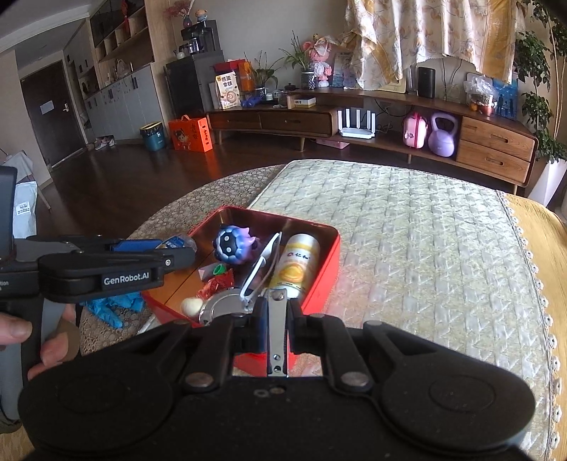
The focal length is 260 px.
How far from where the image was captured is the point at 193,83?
1.94 metres

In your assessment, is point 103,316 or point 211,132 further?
point 211,132

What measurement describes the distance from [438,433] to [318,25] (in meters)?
2.13

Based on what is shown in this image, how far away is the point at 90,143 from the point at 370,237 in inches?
206.76

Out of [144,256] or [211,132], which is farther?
[211,132]

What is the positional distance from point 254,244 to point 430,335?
24.8cm

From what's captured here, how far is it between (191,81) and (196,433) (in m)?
2.51

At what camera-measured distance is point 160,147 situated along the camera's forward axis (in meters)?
2.53

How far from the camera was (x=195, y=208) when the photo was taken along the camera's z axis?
20.56 inches

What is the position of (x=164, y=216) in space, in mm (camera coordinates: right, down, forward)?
(-234, -52, 511)

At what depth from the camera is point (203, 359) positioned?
62 mm

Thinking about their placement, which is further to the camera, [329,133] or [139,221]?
[329,133]

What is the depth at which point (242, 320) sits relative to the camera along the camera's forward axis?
97 millimetres

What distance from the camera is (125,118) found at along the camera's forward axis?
110.92 inches

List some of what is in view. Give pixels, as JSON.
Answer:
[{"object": "nail clipper", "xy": [277, 330]}]

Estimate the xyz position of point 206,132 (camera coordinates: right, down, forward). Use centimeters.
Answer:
(-63.2, -95.5, 211.7)

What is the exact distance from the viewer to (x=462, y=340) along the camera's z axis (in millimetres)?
230

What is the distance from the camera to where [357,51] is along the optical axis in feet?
4.38
